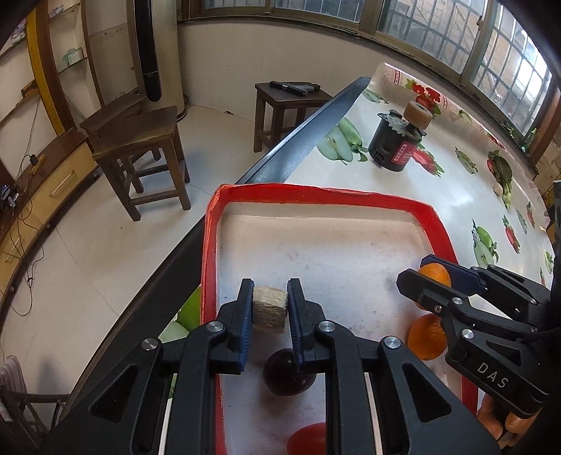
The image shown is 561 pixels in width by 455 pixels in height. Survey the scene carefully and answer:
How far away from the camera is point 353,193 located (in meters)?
0.152

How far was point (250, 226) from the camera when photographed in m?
0.153

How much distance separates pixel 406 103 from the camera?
14.54 inches

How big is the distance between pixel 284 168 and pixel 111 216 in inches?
48.30

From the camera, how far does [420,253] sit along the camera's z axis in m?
0.172

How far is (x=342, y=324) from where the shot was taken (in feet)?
0.419

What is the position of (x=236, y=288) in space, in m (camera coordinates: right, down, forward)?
(-0.021, 0.037, 0.129)

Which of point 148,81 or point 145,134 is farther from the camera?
point 148,81

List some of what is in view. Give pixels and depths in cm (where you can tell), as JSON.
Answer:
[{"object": "red-rimmed tray", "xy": [315, 199], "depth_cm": 15.5}, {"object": "red fruit", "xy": [309, 439]}, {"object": "dark plum", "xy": [289, 372], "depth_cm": 9.0}]

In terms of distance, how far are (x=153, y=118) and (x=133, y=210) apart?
1.581 ft

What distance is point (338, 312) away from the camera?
5.19 inches

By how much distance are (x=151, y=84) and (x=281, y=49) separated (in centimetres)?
95.9

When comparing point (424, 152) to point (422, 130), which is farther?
point (424, 152)

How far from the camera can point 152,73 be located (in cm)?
107.6

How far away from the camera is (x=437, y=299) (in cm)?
9.5

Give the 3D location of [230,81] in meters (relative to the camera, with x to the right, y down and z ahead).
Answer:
(-0.297, -1.138, 1.361)

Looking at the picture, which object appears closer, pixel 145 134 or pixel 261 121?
pixel 145 134

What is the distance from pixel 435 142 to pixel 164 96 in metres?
1.760
